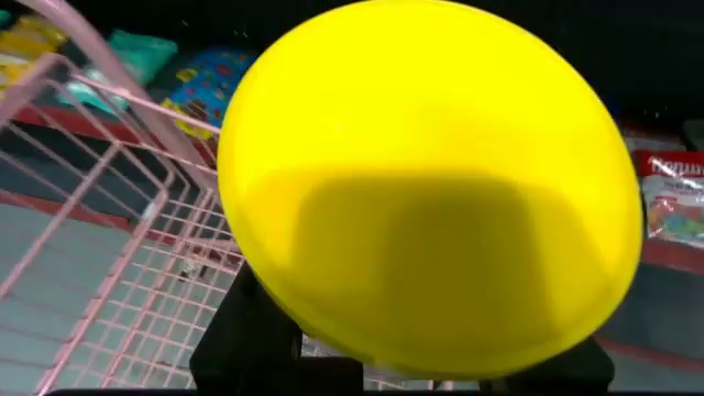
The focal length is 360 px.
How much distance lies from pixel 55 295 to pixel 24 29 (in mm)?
636

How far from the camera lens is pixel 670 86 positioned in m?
0.67

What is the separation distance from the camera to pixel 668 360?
950 millimetres

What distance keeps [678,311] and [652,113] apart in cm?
61.6

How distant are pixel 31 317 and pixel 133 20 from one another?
2.551 feet

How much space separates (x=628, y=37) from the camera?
0.60m

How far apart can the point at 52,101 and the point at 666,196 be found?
1086 mm

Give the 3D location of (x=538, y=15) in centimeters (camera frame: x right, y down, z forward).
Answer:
(31.1, -32.0, 59.4)

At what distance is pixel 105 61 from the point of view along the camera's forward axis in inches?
12.66

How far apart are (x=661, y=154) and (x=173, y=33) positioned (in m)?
0.96

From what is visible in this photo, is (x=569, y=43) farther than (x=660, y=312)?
No

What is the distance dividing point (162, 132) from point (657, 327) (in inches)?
48.95

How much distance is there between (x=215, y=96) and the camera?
65.6 cm

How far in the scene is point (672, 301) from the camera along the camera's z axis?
3.229 feet

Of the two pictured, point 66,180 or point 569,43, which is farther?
point 66,180

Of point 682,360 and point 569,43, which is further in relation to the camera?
point 682,360

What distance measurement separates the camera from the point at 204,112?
637 mm

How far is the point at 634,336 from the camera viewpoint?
942 mm

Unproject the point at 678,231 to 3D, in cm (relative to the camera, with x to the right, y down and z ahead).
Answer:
(53.0, 4.2, 57.9)

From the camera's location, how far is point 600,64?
2.135ft

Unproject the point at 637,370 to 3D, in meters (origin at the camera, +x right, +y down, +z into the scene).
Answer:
(0.760, 0.441, 0.950)
